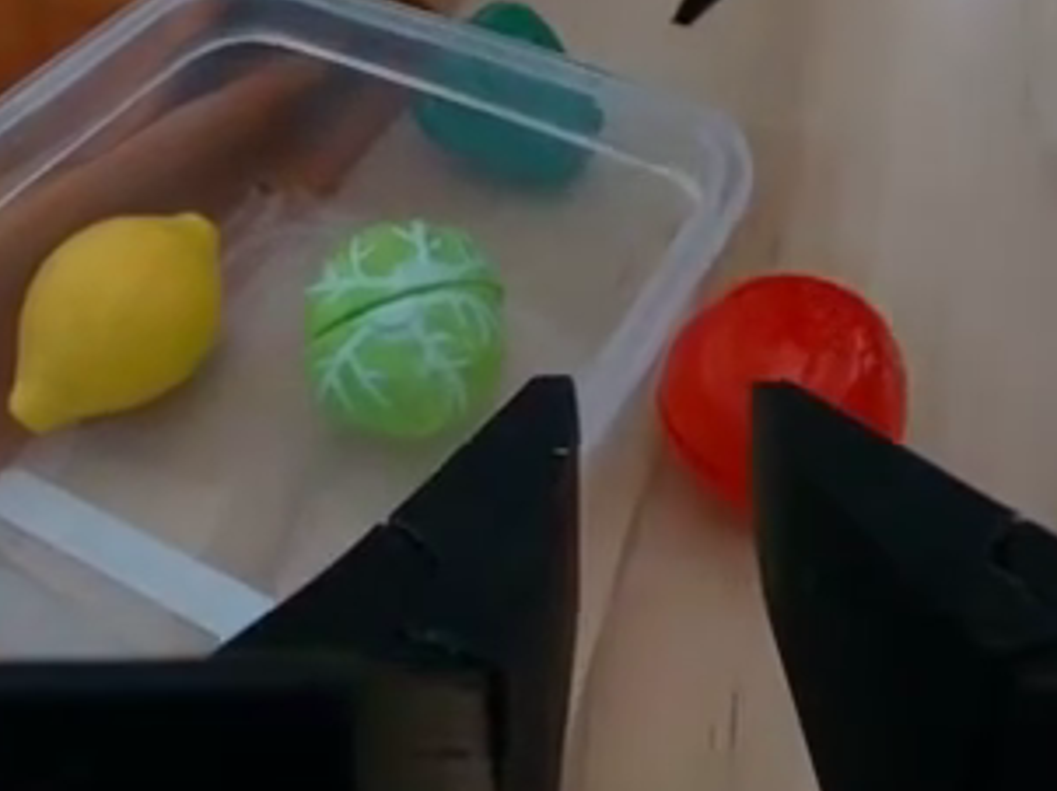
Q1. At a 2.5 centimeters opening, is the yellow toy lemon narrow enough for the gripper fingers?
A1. Nope.

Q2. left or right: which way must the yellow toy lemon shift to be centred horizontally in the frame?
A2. Right.

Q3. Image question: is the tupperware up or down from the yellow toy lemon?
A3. Down.

